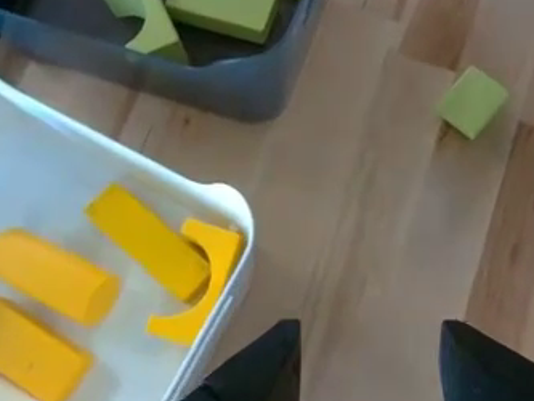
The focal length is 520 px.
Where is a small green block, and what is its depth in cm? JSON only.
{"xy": [470, 101], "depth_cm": 30.0}
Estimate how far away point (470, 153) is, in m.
0.313
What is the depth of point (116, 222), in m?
0.282
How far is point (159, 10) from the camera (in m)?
0.288
